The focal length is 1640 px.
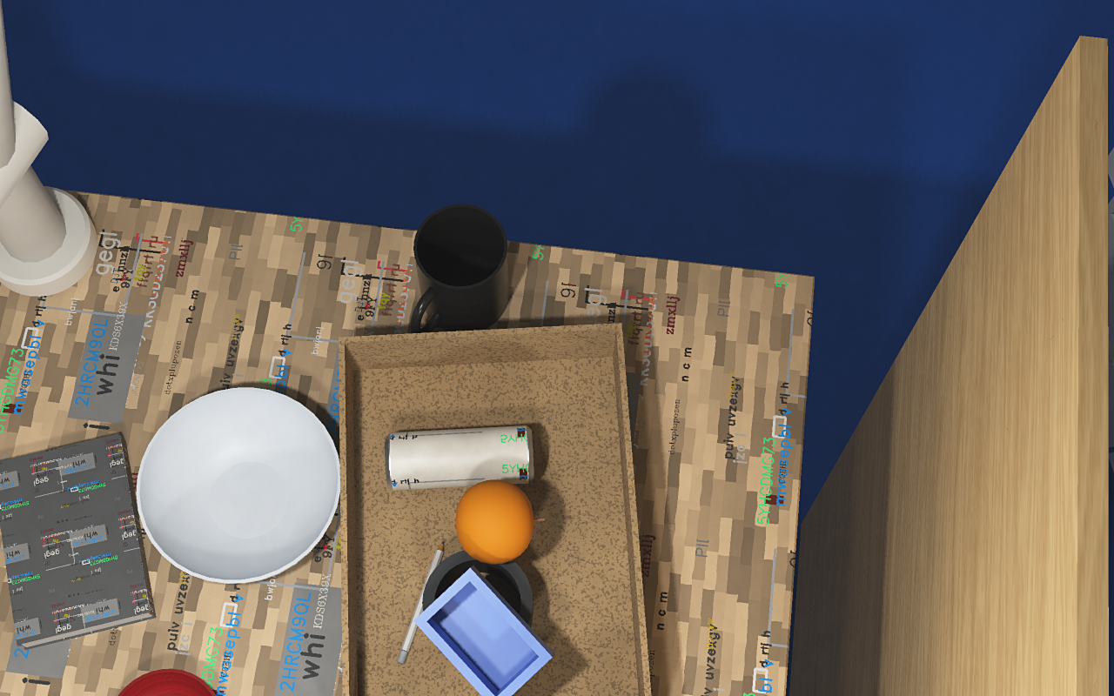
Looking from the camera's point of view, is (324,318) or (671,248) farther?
(671,248)

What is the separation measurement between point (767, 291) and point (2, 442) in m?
0.74

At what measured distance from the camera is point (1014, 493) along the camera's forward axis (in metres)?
1.23

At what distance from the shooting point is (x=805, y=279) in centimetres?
160.8

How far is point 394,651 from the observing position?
4.815 ft

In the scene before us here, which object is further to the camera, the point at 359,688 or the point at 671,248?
the point at 671,248

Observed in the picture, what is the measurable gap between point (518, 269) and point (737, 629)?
16.07 inches

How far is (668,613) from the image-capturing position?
1486mm

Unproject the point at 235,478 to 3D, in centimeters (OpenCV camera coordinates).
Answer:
(-29.9, 12.1, 152.3)

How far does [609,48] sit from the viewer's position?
2750 millimetres

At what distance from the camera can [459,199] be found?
8.675 feet

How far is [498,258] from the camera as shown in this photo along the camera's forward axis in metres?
1.58

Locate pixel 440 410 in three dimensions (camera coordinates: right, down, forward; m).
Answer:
(-0.110, 0.059, 1.551)

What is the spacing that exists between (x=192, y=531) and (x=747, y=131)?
145.8cm

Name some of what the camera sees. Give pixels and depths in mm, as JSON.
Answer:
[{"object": "mug", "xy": [460, 261], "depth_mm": 1606}, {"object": "can", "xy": [459, 457], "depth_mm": 1480}]

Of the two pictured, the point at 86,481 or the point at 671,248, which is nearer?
the point at 86,481

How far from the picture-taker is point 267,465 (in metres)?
1.53

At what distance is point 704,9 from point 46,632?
67.60 inches
